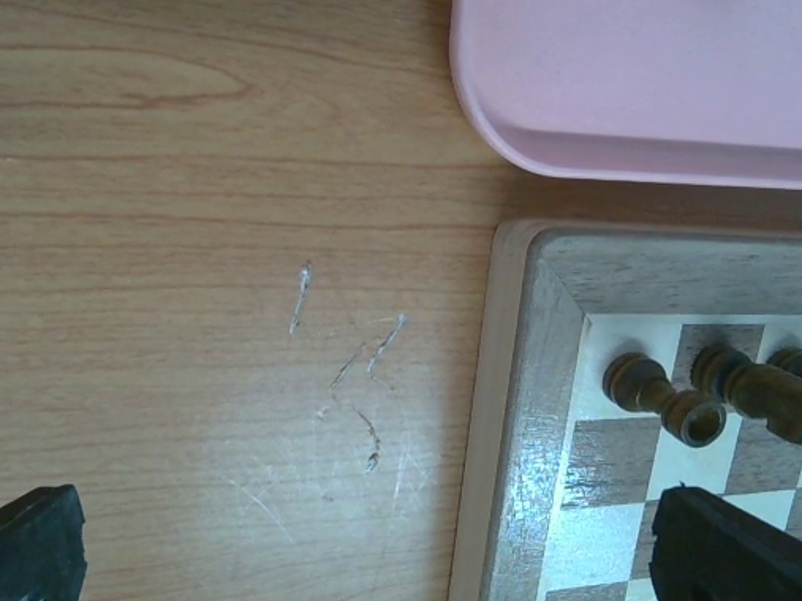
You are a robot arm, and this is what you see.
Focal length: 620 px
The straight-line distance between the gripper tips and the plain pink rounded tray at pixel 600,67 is 14.8 cm.
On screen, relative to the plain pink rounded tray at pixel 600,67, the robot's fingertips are lower.
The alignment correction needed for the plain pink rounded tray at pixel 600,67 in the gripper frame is 6.7 cm to the right and 5.9 cm up.
